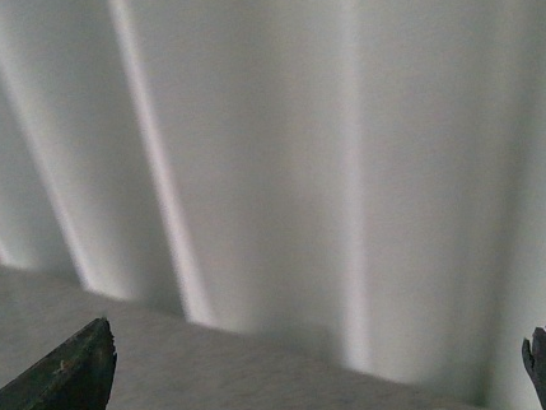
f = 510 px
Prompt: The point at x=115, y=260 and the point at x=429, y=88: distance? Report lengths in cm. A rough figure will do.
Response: 37cm

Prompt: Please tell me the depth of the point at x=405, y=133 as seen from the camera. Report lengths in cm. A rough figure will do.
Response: 30cm

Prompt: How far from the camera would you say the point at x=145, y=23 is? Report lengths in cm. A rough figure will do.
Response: 34cm

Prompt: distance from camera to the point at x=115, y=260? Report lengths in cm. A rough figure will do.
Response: 52cm

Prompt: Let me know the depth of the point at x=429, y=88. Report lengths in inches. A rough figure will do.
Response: 11in

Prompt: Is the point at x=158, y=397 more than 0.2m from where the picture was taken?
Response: Yes

